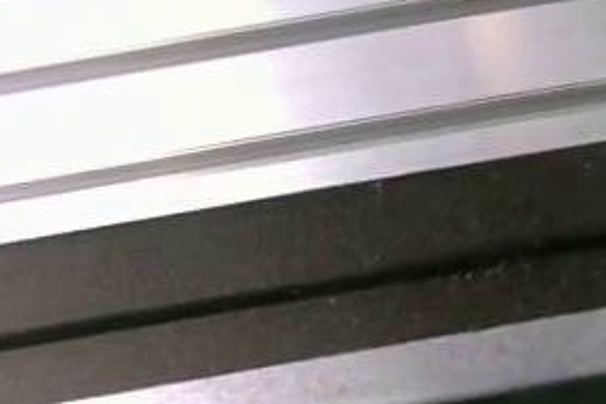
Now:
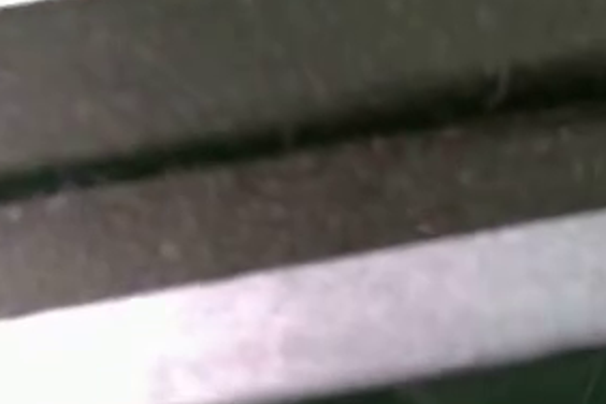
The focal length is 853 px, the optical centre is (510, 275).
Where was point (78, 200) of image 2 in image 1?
[507, 270]
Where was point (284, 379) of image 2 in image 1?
out of view
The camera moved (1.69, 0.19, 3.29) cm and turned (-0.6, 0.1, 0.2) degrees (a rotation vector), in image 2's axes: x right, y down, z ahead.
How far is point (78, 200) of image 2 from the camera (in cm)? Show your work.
In image 1: (507, 270)
Lens distortion: small
Corrected for the turn = (507, 270) rotated by (0.6, -0.1, -0.2) degrees = (505, 261)
Parallax in x = 505 - 78 = 427 px
Pixels from centre = 505 - 510 = -5 px
Depth = (focal length * move right - pixels from centre * move ahead) / parallax = (853 * 1.69 - (-5) * 3.29) / 427 = (1441.57 - (-16.45)) / 427 = 1458.02 / 427 = 3.4 cm
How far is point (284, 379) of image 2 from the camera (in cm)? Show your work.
In image 1: out of view, so can't triangulate
Depth: about 3.3 cm
